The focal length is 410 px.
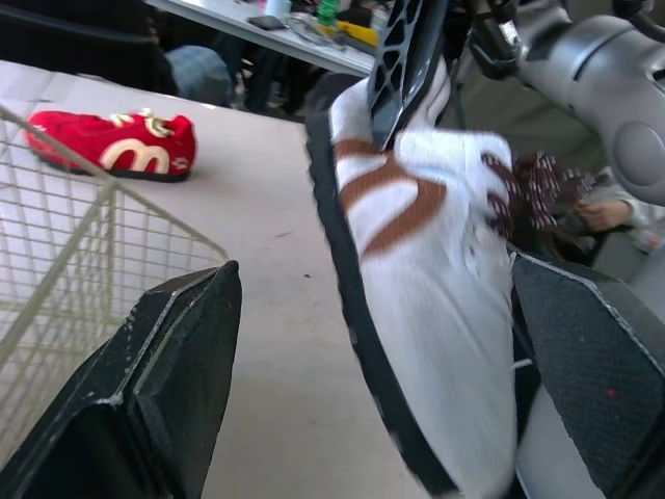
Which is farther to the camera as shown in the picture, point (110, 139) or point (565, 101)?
point (110, 139)

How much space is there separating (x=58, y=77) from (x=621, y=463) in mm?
728

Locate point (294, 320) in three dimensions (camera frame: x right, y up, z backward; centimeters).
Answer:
(-3.7, -6.6, -37.3)

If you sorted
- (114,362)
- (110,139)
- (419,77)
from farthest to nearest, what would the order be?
(110,139), (419,77), (114,362)

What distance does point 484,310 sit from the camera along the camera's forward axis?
0.126 metres

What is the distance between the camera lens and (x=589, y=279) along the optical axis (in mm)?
75

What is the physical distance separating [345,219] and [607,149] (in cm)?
20.7

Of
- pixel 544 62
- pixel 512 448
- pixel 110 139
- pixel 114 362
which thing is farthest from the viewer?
pixel 110 139

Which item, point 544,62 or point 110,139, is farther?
point 110,139

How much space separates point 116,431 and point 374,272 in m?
0.094

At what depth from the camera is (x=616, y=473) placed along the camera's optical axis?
0.211 feet

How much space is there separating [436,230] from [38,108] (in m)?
0.545

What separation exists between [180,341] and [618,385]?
2.78 inches

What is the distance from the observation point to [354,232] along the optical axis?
15.0 centimetres

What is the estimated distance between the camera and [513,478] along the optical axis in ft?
0.332

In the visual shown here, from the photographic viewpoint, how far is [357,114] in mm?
178

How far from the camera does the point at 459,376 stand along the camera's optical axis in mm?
117

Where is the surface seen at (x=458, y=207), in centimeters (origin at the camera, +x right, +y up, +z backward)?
(4.3, 1.4, -14.4)

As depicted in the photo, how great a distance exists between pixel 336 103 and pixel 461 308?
0.110 m

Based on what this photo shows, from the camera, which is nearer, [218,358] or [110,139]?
[218,358]

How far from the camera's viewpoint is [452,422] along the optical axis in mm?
108

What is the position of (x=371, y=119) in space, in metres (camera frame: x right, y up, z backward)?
(0.016, 0.056, -0.178)

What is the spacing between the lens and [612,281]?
74mm
